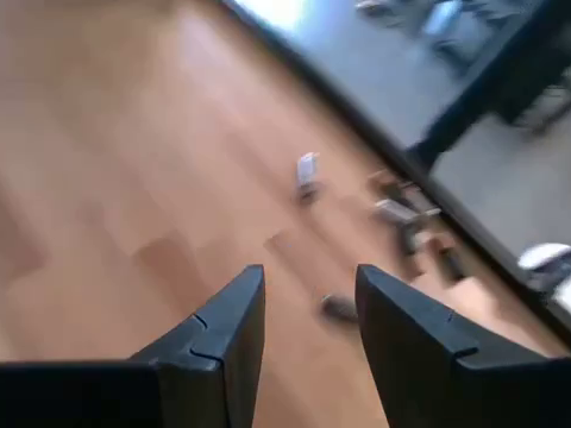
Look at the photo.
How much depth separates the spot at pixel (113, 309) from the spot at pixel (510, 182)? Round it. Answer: Approximately 197 centimetres.
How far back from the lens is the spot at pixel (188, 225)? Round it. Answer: Approximately 30 centimetres.
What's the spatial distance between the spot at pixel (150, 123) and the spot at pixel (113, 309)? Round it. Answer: Approximately 18 centimetres.
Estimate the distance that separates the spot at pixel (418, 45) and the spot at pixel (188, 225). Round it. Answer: Approximately 297 centimetres.
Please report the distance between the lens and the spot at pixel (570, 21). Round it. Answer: Approximately 116 centimetres.
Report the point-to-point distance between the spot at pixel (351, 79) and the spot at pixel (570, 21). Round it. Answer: Approximately 119 centimetres.
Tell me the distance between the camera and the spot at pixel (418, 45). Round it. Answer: Approximately 279 centimetres.
